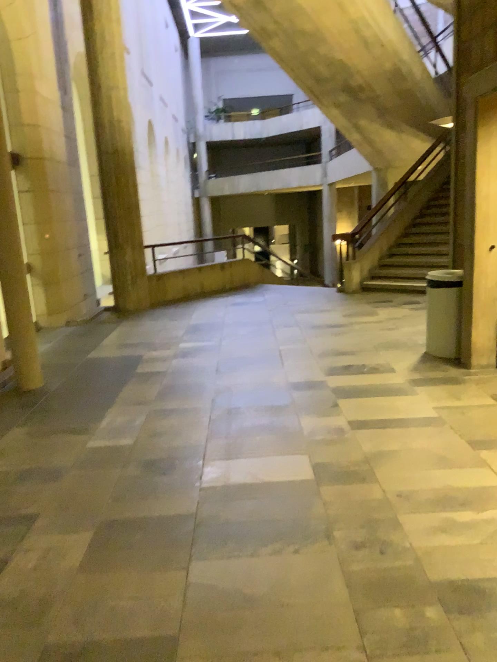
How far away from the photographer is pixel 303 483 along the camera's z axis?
2.81 meters

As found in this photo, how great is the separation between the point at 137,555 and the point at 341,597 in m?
0.85

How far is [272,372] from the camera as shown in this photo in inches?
183

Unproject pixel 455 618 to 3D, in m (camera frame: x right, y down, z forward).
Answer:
(0.70, 0.99, 1.85)

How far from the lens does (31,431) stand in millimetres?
3695

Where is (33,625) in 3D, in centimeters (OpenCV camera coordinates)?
(-74, 105, 191)

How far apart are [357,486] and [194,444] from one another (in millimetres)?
1051

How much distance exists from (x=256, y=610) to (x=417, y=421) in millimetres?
1911

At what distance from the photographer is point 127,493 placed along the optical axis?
279cm

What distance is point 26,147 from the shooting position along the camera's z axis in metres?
4.86

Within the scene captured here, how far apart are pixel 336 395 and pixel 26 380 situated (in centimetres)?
255

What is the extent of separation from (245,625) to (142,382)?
9.45 ft

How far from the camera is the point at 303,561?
2.19m

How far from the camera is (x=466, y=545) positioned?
7.30 feet

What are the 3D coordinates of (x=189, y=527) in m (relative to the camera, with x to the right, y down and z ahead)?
(-0.26, 0.91, 2.46)

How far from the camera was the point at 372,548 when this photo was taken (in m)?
2.24

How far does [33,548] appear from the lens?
2.38m

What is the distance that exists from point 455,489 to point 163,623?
1524 mm
